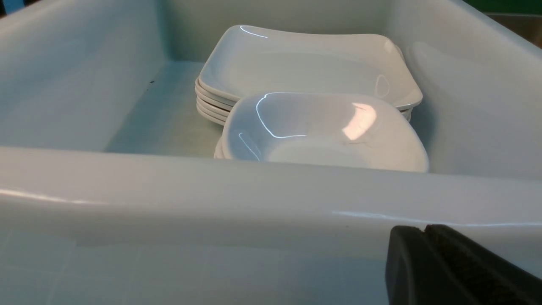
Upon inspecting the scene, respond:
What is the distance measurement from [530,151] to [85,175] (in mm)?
271

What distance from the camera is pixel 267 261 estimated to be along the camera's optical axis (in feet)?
0.442

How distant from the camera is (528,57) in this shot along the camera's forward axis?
27.5cm

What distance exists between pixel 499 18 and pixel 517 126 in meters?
0.408

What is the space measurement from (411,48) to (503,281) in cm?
45.0

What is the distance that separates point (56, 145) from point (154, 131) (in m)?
0.121

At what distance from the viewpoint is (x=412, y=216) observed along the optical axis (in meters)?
0.123

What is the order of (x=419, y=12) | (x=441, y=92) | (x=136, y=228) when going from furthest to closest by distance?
1. (x=419, y=12)
2. (x=441, y=92)
3. (x=136, y=228)

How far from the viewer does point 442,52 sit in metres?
0.398

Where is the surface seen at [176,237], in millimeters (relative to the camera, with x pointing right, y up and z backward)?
(-31, -26, -125)

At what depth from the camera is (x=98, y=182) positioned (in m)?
0.124

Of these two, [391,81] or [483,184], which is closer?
[483,184]

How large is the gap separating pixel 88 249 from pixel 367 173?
3.95 inches

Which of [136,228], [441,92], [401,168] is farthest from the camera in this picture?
[441,92]

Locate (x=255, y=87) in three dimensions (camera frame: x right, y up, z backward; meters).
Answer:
(-0.018, 0.078, -0.422)

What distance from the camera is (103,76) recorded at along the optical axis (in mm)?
385

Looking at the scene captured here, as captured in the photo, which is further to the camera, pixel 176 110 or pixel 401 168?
pixel 176 110

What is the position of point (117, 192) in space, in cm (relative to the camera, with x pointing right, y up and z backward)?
(-4.9, -1.1, -12.1)

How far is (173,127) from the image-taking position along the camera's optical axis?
0.433 meters

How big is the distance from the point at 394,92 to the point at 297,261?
0.331 m

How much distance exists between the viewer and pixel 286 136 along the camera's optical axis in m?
0.282

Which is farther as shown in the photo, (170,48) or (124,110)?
(170,48)

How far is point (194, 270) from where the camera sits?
143mm
